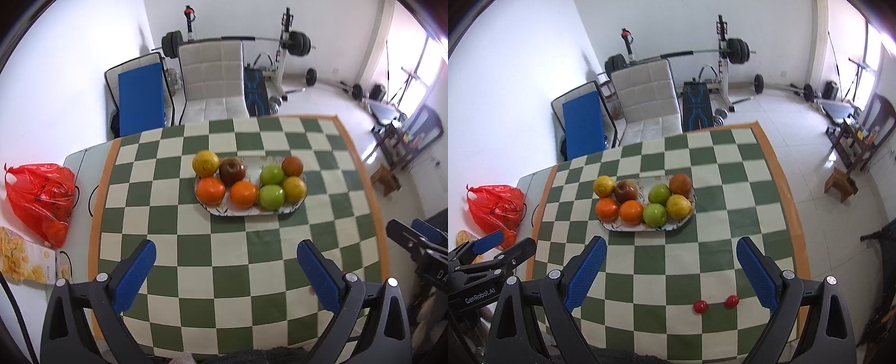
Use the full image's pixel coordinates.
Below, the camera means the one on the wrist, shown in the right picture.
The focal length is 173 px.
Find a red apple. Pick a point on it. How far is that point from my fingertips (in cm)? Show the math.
Where the fingertips would meet: pixel (671, 237), depth ≈ 12.9 cm
Red apple: pixel (626, 190), depth ≈ 42.7 cm
Ahead = object depth - fingertip depth = 42.7 - 12.9 = 29.8 cm
Right of the fingertips ≈ -11.4 cm
Down from the fingertips ≈ -3.4 cm
Straight-line distance = √(ahead² + right² + down²) = √(29.8² + (-11.4)² + (-3.4)²) = 32.1 cm
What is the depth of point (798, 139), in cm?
135.2
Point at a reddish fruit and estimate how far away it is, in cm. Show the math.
Pixel: (680, 183)
Opposite edges: (669, 181), (692, 187)
Size in the image = √((692 - 669)² + (187 - 181)²) = 24 px
True size ≈ 5.5 cm
Distance from the camera = focal length × true size / size in the image = 173 × 5.5 / 24 = 39.6 cm
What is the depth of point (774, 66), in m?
1.584
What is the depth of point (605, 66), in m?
1.320
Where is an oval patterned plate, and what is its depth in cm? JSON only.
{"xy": [622, 227], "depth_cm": 42.2}
